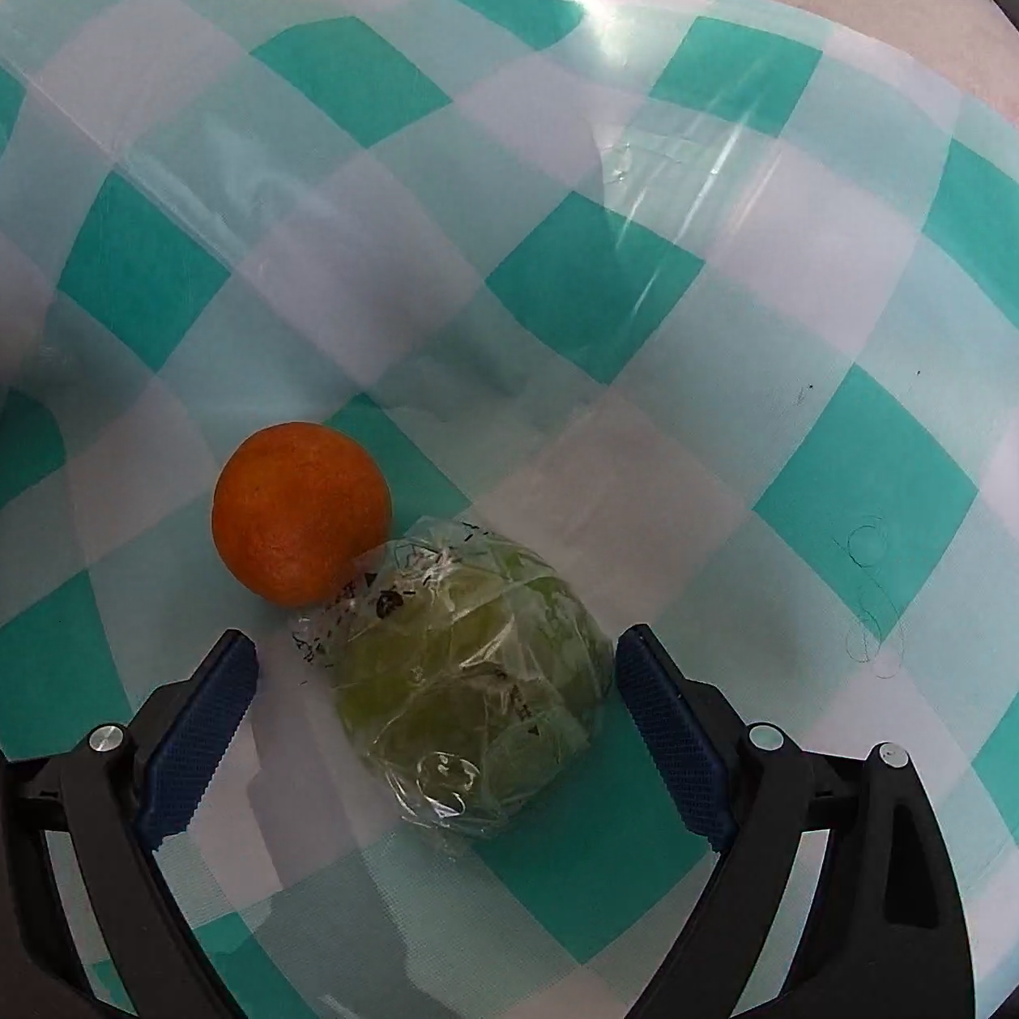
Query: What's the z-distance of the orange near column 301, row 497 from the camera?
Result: 105 mm
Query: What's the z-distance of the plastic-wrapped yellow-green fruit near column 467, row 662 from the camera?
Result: 84 mm
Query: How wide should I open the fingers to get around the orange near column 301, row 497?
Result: 43 mm
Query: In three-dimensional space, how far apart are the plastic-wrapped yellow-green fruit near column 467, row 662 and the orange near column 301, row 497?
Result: 50 mm
